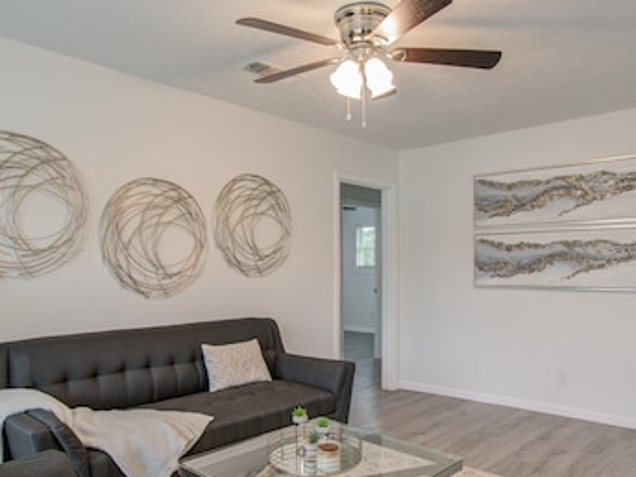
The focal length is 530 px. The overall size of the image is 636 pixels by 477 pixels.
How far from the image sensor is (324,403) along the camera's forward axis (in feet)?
11.0

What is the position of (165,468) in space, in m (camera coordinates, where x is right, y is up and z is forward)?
(-0.73, -1.10, 2.46)

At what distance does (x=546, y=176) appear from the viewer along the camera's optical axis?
4563 mm

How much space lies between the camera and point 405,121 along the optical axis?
4482mm

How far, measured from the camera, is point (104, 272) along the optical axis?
3.35 m

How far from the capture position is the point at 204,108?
3.93 meters

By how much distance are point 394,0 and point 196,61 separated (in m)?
1.33

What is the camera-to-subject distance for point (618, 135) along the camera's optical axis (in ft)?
13.8

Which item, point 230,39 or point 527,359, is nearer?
point 230,39

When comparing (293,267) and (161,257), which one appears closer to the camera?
(161,257)

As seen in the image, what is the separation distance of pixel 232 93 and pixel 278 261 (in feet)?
4.47

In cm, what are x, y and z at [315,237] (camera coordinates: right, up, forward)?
(-2, 0, 471)

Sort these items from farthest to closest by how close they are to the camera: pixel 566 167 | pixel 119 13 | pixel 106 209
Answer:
pixel 566 167, pixel 106 209, pixel 119 13

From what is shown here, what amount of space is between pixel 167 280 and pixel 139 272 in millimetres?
213

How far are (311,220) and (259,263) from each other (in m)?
0.69

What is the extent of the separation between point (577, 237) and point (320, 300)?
2.22 metres

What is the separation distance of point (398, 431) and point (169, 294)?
1.99m

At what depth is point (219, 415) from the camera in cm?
287

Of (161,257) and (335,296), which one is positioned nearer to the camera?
(161,257)

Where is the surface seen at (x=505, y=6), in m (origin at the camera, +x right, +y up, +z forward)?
(0.87, 1.06, 2.53)

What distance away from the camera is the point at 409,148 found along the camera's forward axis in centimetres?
551

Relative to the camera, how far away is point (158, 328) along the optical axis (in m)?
3.43

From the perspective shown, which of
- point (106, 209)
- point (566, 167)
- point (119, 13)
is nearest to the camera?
point (119, 13)
